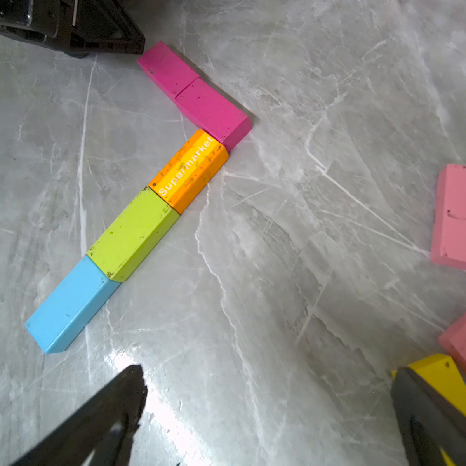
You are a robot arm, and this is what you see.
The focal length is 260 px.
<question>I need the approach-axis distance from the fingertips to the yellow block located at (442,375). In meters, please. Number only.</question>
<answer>0.030</answer>
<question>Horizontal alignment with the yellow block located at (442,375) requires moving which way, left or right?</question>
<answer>right</answer>
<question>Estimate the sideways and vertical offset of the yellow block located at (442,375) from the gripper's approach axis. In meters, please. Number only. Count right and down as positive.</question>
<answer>(0.091, 0.037)</answer>
